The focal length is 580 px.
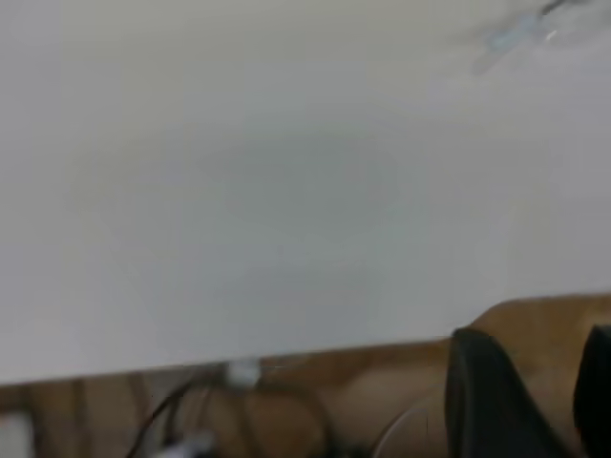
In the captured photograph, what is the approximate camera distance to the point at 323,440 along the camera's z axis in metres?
0.447

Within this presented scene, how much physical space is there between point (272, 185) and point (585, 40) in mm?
297

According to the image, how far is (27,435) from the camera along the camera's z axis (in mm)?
469

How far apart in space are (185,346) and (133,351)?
1.66 inches

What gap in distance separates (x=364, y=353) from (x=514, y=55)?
286mm

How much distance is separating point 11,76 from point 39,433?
31.2 centimetres

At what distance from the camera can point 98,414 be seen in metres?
0.467

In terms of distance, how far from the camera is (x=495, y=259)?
47.3 centimetres

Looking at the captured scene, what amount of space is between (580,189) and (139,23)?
0.410 meters

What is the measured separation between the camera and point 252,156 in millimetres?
502

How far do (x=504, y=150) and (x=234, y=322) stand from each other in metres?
0.265

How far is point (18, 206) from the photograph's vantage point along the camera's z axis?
503 mm

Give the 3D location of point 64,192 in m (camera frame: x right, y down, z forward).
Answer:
(-0.212, -0.037, 0.504)

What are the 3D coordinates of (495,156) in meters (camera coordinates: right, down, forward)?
(0.153, -0.067, 0.491)

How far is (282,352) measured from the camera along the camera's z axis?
465 mm

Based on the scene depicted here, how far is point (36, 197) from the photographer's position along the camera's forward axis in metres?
0.504

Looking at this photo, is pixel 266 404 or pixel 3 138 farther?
pixel 3 138

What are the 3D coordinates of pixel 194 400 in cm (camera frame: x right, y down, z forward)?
(-9.3, 13.0, 46.4)

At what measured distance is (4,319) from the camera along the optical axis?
0.482 metres
